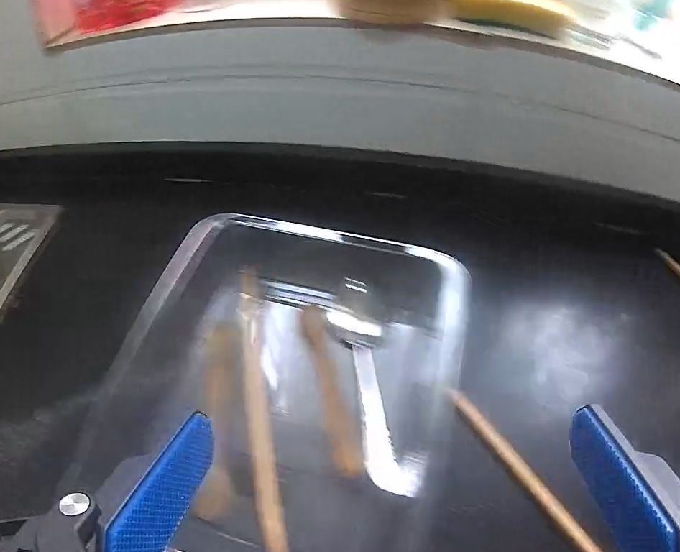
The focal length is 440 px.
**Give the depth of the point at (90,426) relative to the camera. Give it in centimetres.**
23.0 centimeters.

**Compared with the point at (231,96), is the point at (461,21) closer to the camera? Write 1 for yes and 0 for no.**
1

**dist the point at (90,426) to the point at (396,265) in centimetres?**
24.0 centimeters.

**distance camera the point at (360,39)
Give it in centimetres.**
32.7 centimeters.

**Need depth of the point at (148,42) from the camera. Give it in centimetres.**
34.6 centimeters.

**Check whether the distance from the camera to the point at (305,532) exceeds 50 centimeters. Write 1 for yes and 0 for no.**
0

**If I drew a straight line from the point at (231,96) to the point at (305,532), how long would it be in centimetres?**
36.5 centimeters.

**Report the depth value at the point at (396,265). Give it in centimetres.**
32.4 centimeters.

